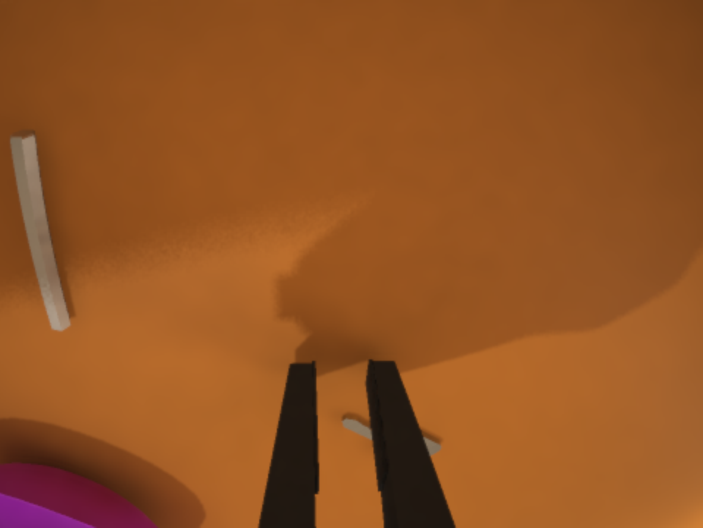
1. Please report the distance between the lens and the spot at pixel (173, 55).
Estimated at 3.0 inches.
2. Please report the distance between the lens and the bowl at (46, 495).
Estimated at 5.1 inches.
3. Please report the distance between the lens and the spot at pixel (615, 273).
Estimated at 4.8 inches.
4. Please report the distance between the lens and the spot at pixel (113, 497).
Estimated at 6.3 inches.
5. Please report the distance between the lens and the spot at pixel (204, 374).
Estimated at 5.2 inches.
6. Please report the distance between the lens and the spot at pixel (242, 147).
Estimated at 3.6 inches.
